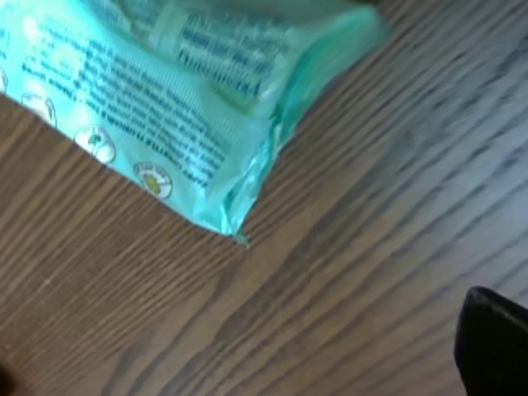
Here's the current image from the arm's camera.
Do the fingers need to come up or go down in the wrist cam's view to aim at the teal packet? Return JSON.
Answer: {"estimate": "up"}
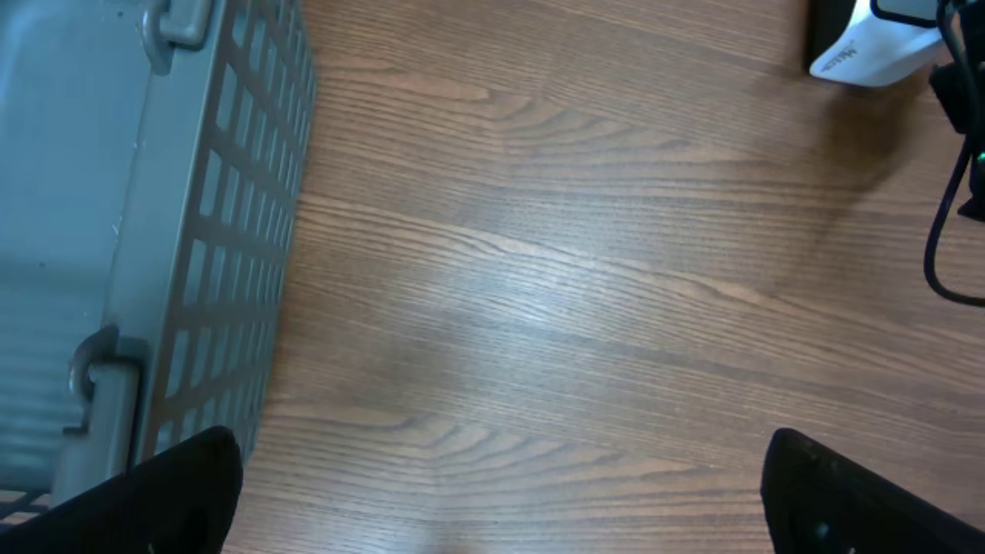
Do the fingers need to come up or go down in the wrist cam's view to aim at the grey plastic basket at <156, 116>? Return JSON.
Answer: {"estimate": "up"}
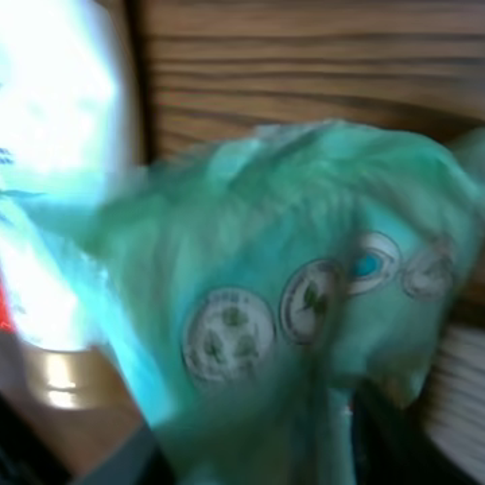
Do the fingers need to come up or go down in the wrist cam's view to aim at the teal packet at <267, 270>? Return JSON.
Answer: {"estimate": "up"}
